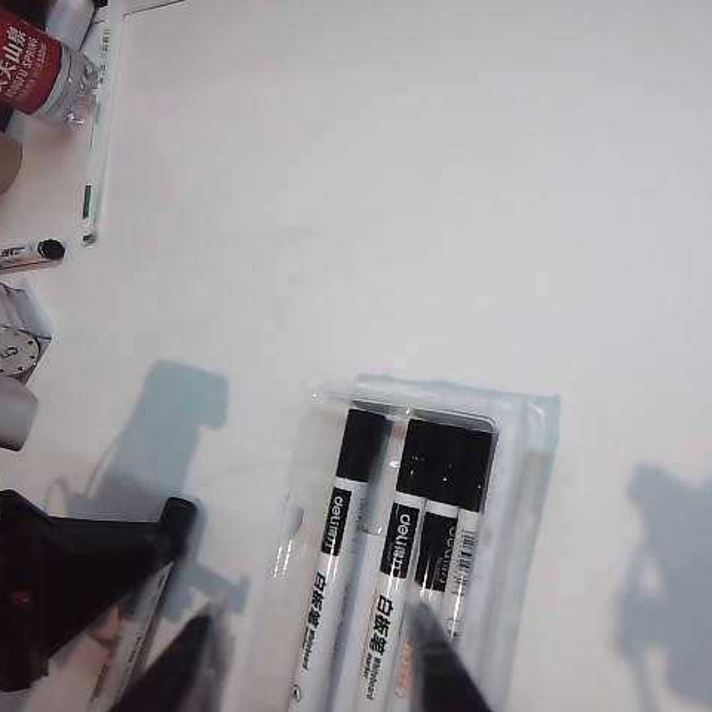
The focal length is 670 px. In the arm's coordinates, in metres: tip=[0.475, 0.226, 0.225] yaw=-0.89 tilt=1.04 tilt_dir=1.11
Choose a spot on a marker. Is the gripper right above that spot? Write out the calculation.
Marker: pixel (365, 429)
Going straight down, the gripper lands at: (660, 614)
Error right in the image ≈ -0.111 m
Error up in the image ≈ 0.073 m
Image right, in the arm's axes = (cos(yaw), sin(yaw)) = (cos(-0.89), sin(-0.89)) = (0.629, -0.777)
Image up, in the arm's axes = (-sin(yaw), cos(yaw)) = (0.777, 0.629)
Move = error right * image right + error up * image up = -0.111 * (0.629, -0.777) + 0.073 * (0.777, 0.629) = (-0.013, 0.132) m
Goal = tip + move = (0.475, 0.226) + (-0.013, 0.132) = (0.462, 0.358) m
Distance to move = sqrt((-0.013)^2 + 0.132^2) = 0.133 m
Lined up (within 0.02 m)? 0.133 >= 0.02, so no
